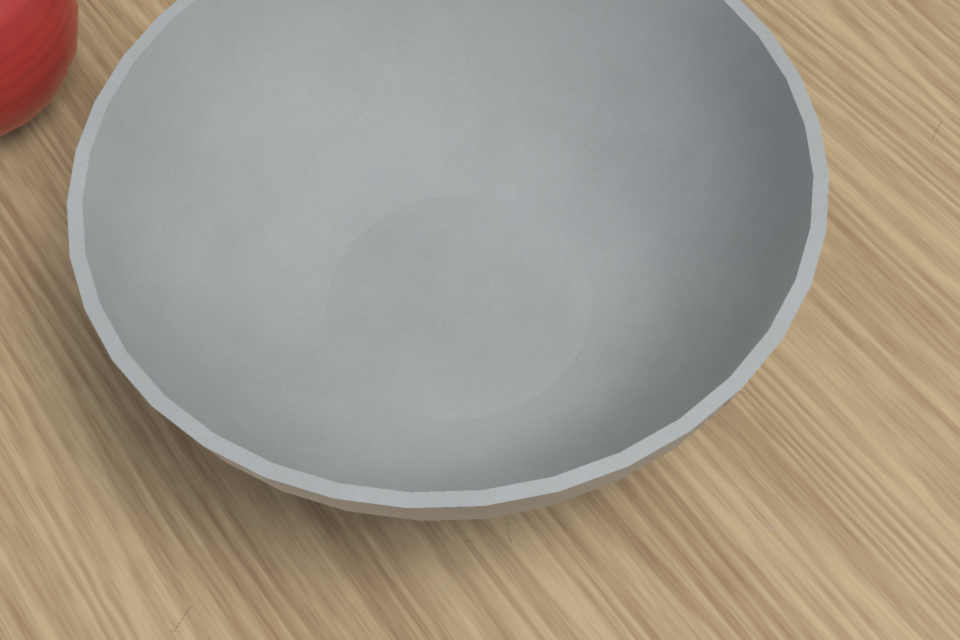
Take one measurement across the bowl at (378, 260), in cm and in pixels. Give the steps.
Real size ≈ 14.1 cm
Endpoints: (71, 260), (817, 260)
Size in the image = 817 - 71 = 746 px
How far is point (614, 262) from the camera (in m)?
0.34
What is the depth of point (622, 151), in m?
0.35
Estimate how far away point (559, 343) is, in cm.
33.3
